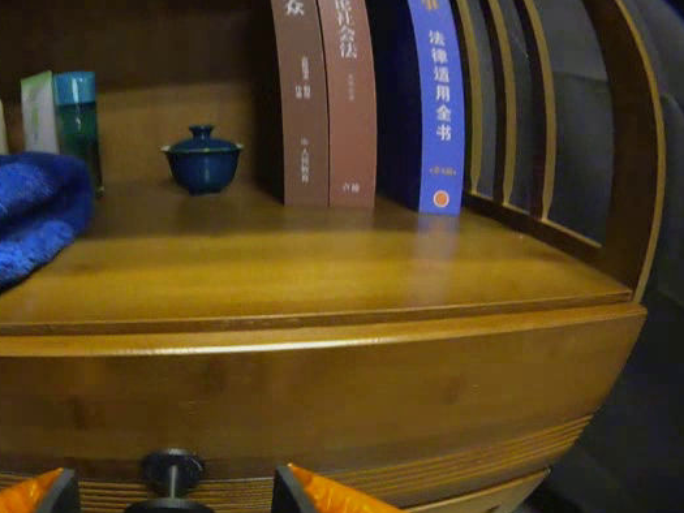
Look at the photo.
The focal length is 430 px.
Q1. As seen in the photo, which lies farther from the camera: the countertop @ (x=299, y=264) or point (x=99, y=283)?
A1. countertop @ (x=299, y=264)

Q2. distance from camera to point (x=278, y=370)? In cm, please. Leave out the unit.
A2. 13

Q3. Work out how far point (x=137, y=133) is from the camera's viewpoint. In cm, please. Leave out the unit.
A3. 42

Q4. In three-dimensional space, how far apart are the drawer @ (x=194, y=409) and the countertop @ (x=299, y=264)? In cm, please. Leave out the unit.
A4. 10

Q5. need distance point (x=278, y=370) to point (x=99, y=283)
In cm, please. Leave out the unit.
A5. 9

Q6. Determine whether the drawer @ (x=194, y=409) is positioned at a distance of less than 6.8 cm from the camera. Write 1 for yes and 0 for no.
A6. 0

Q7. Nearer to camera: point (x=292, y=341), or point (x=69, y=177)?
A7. point (x=292, y=341)

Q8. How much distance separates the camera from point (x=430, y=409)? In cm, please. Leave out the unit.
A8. 16

